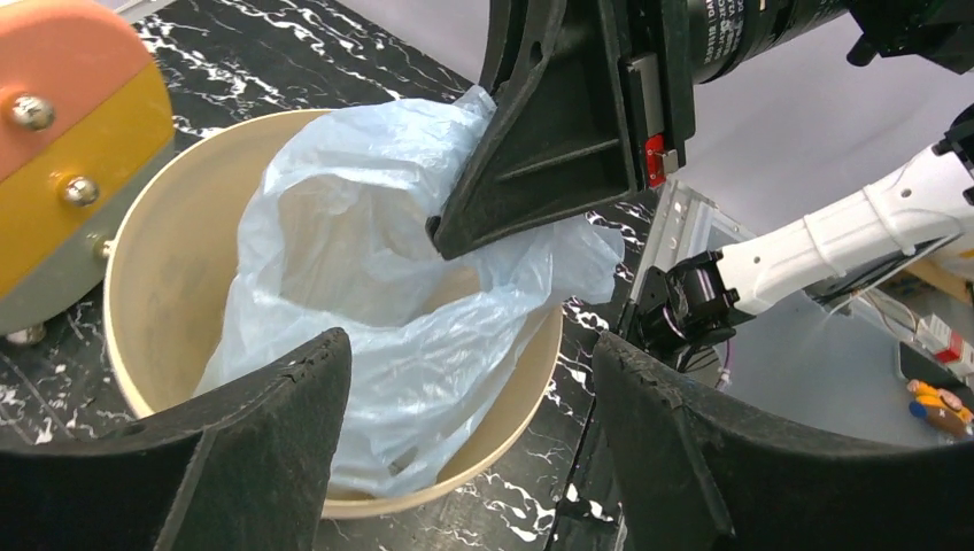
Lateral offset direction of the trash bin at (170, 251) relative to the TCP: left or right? Left, I think.
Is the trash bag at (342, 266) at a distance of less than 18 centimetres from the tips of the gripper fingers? yep
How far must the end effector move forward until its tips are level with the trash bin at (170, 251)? Looks like 4.6 inches.
